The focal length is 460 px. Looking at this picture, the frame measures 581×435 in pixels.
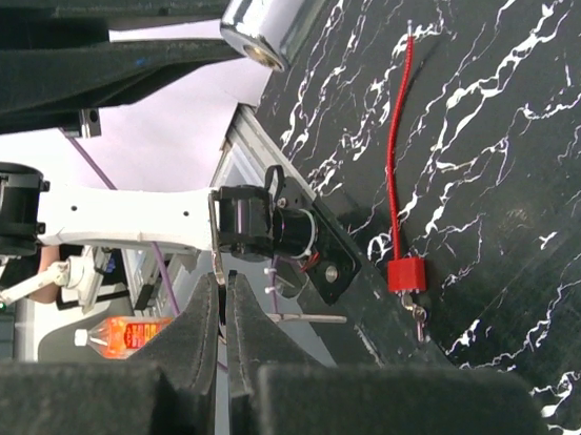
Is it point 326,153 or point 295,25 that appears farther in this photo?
point 326,153

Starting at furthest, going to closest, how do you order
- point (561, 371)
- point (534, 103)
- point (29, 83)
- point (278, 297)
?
point (278, 297)
point (534, 103)
point (561, 371)
point (29, 83)

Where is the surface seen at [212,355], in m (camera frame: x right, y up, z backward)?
(-0.014, -0.025, -0.080)

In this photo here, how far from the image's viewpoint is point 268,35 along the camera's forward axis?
112 mm

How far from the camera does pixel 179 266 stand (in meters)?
0.97

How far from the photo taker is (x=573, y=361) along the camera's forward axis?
35.0cm

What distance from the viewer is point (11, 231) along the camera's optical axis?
437 mm

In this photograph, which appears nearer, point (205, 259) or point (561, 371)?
point (561, 371)

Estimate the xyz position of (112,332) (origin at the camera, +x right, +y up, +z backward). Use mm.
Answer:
(-338, -218, -824)

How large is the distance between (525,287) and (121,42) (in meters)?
0.35

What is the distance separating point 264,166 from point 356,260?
0.865 ft

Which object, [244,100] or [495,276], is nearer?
[495,276]

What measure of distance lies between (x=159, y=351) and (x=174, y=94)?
0.73 meters

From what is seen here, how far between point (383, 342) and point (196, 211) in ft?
0.80

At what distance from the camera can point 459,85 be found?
1.499 feet

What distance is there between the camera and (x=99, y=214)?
1.540 ft

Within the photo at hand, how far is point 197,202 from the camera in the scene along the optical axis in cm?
50.2

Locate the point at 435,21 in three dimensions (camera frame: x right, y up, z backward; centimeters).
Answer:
(14.6, 20.1, -49.0)

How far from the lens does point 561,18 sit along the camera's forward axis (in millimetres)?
390

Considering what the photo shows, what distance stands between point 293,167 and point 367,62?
0.583 ft

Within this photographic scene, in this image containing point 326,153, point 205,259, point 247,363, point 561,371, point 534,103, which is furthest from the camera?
point 205,259

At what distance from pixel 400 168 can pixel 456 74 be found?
0.343 feet

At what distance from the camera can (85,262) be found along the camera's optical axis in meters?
1.41
